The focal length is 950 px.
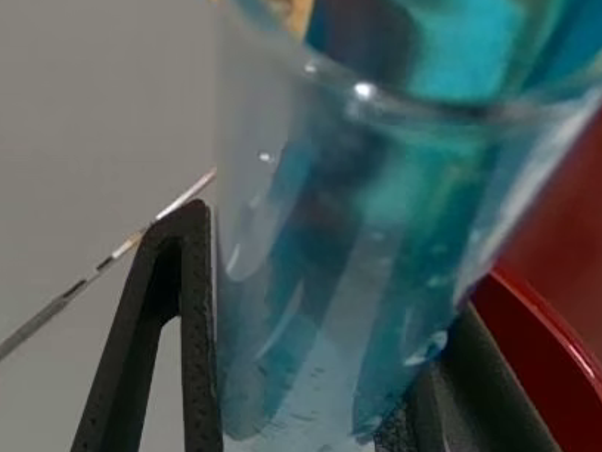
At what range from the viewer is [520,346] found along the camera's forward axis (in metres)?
0.25

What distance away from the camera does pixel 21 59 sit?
0.39 m

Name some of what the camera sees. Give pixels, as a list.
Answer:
- blue-streaked tube [363,237]

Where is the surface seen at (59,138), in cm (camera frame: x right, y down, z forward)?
(-10.0, -3.6, 39.0)

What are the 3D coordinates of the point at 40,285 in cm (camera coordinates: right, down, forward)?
(-10.8, 2.5, 38.6)

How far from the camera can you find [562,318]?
0.19 metres

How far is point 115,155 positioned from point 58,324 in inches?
2.93

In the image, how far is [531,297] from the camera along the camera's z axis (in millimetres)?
188

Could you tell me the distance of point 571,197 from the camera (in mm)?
198

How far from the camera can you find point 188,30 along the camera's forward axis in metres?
0.41

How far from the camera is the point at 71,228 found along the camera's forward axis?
0.39m

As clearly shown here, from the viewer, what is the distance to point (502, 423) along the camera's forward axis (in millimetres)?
94
